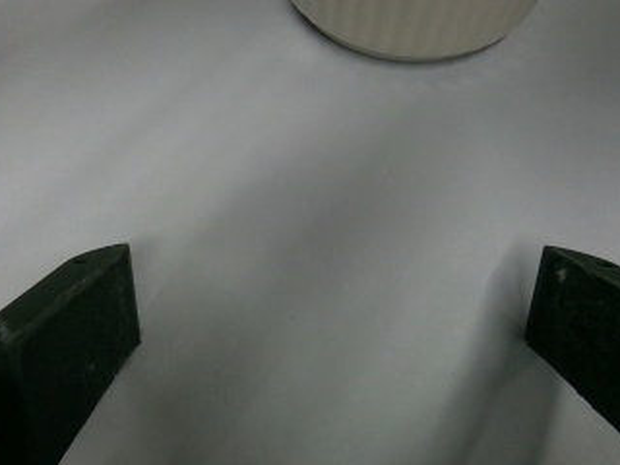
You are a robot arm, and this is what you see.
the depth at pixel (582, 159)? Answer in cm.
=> 11.8 cm.
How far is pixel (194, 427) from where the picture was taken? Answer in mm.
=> 89 mm, roughly.
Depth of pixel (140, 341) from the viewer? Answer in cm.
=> I'd say 9.6 cm.
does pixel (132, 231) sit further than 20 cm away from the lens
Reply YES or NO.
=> NO
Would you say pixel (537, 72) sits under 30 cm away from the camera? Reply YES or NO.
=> YES
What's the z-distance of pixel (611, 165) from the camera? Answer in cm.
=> Looks like 11.8 cm.
